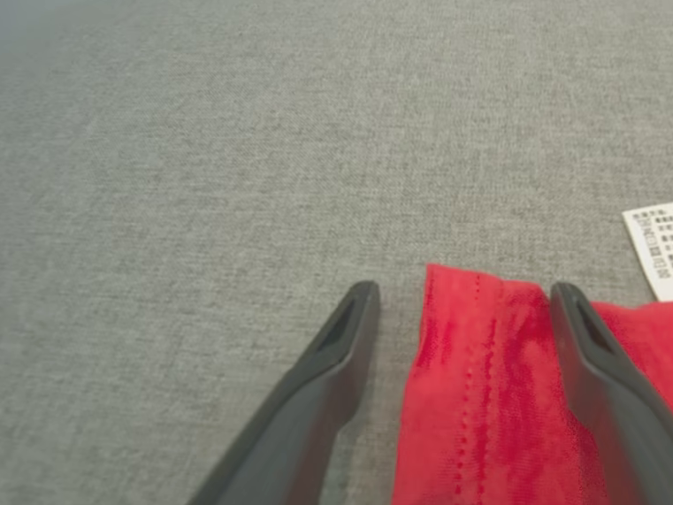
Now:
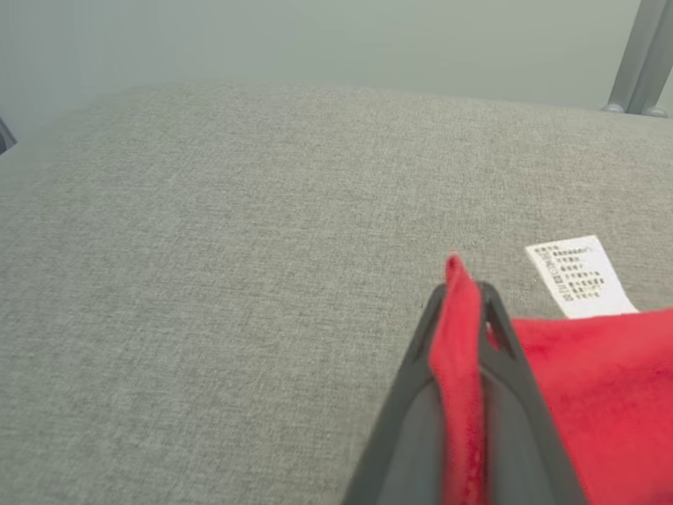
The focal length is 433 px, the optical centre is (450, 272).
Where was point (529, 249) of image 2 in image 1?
[624, 215]
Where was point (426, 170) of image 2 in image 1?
[449, 83]
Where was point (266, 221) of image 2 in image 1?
[211, 183]
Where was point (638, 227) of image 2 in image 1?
out of view
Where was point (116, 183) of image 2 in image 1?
[23, 137]
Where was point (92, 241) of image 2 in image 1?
out of view
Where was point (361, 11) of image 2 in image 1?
out of view
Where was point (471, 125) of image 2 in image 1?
[514, 8]
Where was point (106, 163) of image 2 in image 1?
[16, 109]
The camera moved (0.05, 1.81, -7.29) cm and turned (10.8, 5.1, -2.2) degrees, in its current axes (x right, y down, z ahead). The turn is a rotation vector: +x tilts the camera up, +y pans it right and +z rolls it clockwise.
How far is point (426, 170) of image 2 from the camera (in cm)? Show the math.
Match in image 1: (449, 83)
Lens distortion: small
Corrected for the turn = (449, 83) rotated by (-10.8, -5.1, 2.2) degrees = (417, 173)
Parallax in x = 417 − 426 = -9 px, too small to triangulate
Depth ≈ 23.9 cm
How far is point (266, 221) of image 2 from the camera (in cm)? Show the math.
Match in image 1: (211, 183)
Lens distortion: small
Corrected for the turn = (211, 183) rotated by (-10.8, -5.1, 2.2) degrees = (167, 253)
Parallax in x = 167 − 266 = -99 px
Pixels from centre = 167 − 450 = -283 px
Depth = (focal length × move right − pixels from centre × move ahead) ÷ parallax = (433 × 0.05 − (-283) × (-7.29)) ÷ (-99) = (21.65 − 2063.07) ÷ (-99) = -2041.42 ÷ (-99) = 20.6 cm
